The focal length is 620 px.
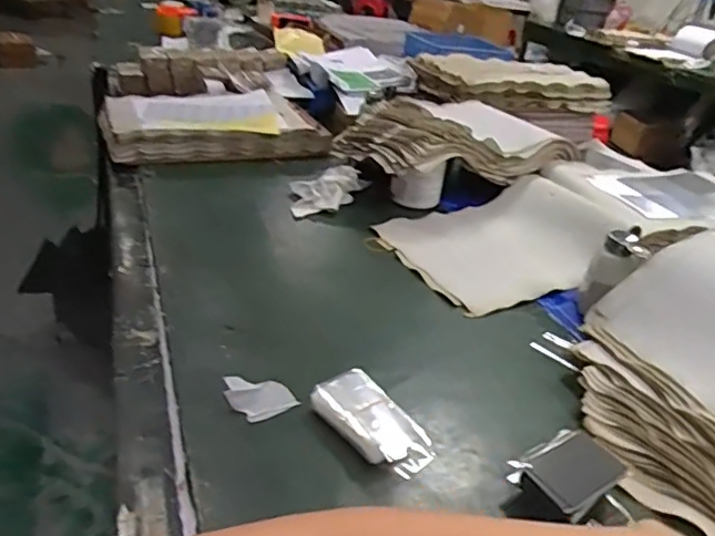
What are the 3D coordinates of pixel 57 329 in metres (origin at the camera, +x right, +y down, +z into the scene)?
(-0.917, 0.188, 1.886)

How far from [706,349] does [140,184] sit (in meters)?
0.950

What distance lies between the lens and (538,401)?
73.0 cm

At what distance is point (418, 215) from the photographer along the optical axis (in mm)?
1151

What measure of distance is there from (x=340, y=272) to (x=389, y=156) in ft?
0.948

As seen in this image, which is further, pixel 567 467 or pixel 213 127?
pixel 213 127

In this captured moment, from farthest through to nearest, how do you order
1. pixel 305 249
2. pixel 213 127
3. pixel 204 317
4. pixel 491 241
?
pixel 213 127
pixel 491 241
pixel 305 249
pixel 204 317

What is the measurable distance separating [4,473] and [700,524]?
4.657 feet

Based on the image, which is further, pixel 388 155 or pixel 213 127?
pixel 213 127

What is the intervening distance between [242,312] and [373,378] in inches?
8.18

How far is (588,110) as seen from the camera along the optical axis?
1.638 m

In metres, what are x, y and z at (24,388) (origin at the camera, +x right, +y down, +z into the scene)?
(-0.940, 0.340, 1.747)

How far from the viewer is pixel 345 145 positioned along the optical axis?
125.7 centimetres

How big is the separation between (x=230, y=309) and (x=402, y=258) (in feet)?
1.004

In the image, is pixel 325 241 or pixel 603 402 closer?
pixel 603 402

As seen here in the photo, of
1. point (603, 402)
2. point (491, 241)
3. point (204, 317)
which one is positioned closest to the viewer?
point (603, 402)

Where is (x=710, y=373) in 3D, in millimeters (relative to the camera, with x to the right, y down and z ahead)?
(420, 126, 737)

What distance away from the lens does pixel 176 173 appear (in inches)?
46.99

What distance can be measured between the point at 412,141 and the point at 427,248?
230mm

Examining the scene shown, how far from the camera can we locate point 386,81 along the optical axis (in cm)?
166.4

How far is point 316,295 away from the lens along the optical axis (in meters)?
0.854

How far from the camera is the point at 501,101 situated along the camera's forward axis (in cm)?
153.3

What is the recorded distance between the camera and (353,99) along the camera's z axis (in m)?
1.569
